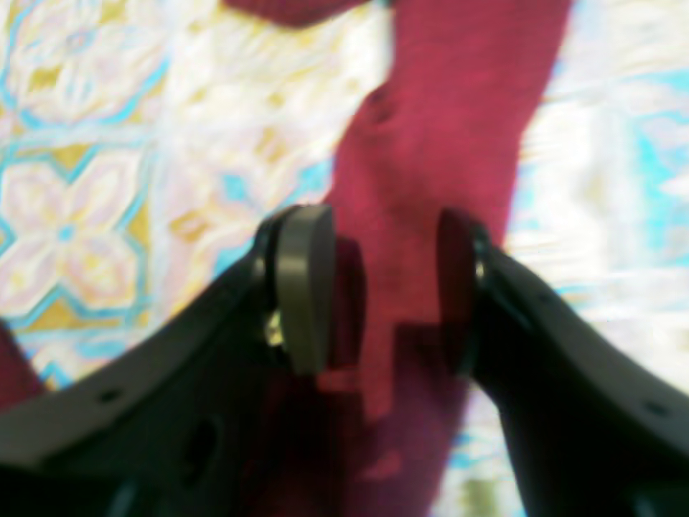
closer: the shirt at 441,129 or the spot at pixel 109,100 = the shirt at 441,129
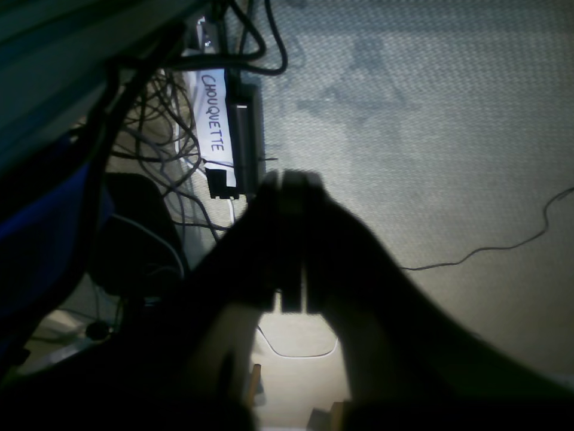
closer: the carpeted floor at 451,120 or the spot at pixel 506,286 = the carpeted floor at 451,120
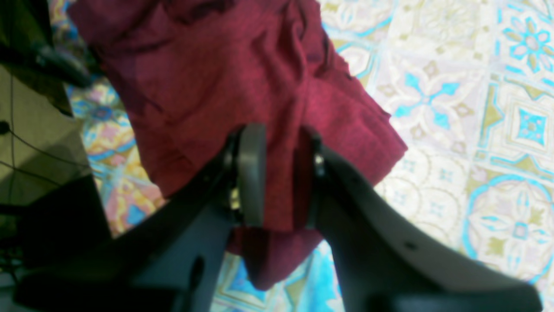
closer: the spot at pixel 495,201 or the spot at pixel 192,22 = the spot at pixel 495,201
